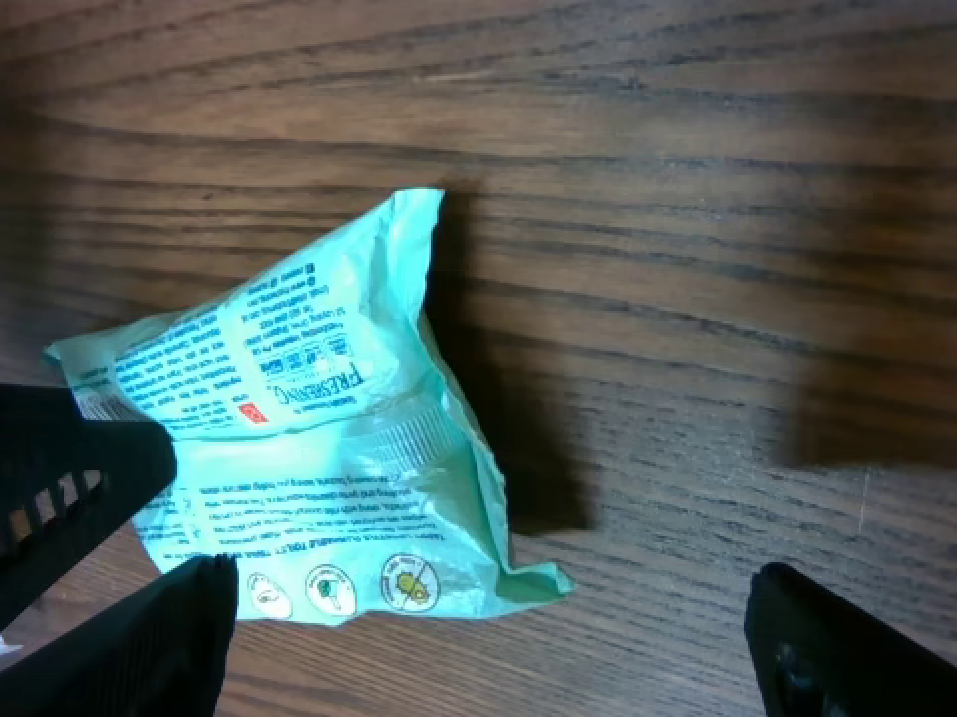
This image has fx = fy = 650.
<question>Fingertips: closer than 23 millimeters to the teal packet @ <337, 484>? Yes or no?</question>
<answer>No.</answer>
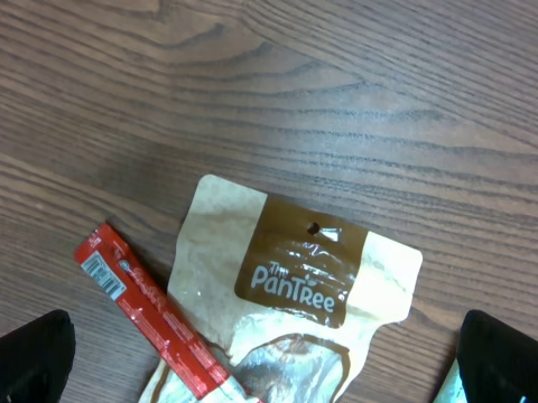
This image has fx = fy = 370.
<question>Fingertips: closer than 220 millimeters to the Pantree pouch @ <289, 281>? Yes or no?</question>
<answer>Yes.</answer>
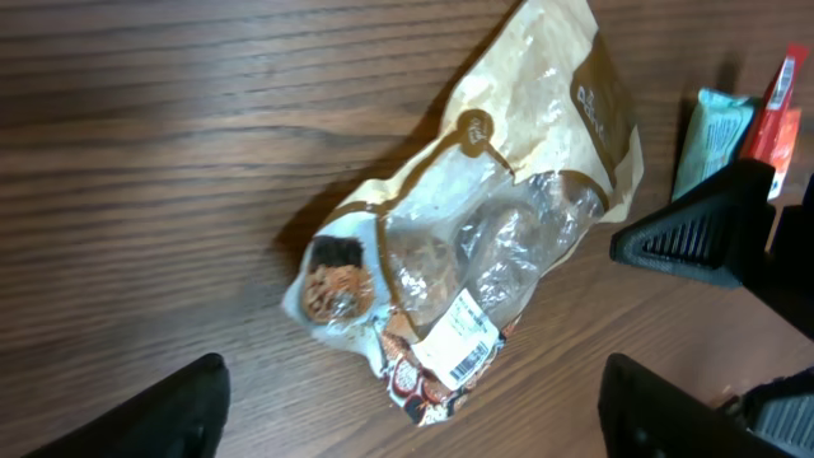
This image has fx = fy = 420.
<question>Fingertips: closer than 100 millimeters to the teal packet @ <725, 112>? Yes or no?</question>
<answer>No.</answer>
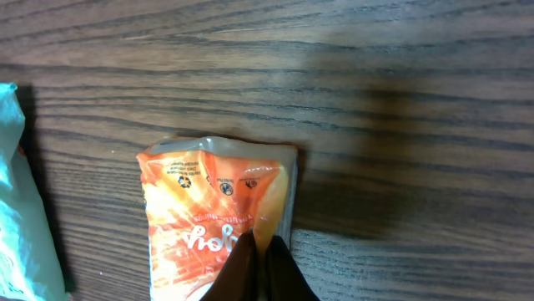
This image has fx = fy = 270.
<question>Fingertips: closer than 10 millimeters to the orange packet @ <218, 181>? Yes or no?</question>
<answer>No.</answer>
